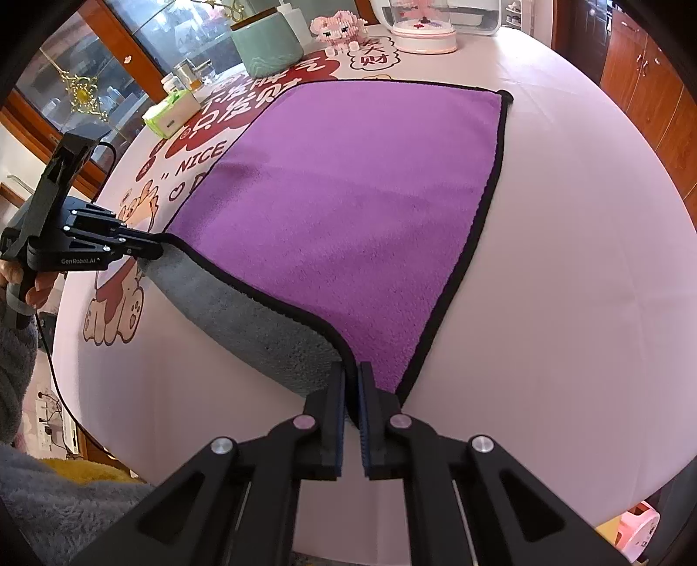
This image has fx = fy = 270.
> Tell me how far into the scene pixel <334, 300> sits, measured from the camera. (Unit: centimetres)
16.6cm
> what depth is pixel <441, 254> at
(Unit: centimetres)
15.9cm
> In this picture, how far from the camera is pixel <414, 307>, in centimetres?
15.3cm
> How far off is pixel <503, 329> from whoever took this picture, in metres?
0.138m
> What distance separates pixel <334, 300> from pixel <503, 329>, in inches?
4.2in
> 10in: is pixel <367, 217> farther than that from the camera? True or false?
false
